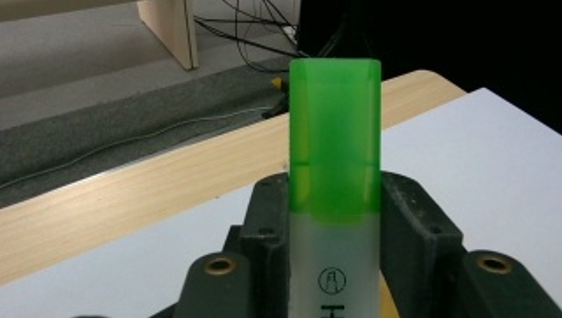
Q1. From the camera, how far is the surface at (146, 67)? Roughly is fine.
A1. Looks like 1.7 metres.

Q2. From the camera, how far is the surface at (0, 27)? Roughly is fine.
A2. Looks like 1.9 metres.

Q3. From the camera, how far is the surface at (102, 81)? Roughly is fine.
A3. Looks like 1.6 metres.

Q4. From the camera, how far is the surface at (16, 23)? Roughly is fine.
A4. Looks like 1.9 metres.

Q5. From the camera, how far is the surface at (148, 148)? Roughly is fine.
A5. Looks like 1.4 metres.

Q6. Could you check if the green-capped highlighter located at (334, 231) is closer to the camera than 0.05 metres? (Y/N)
A6. N.

Q7. From the surface at (148, 148), how far is the green-capped highlighter located at (334, 231)? Roughly is fine.
A7. Looks like 1.4 metres.

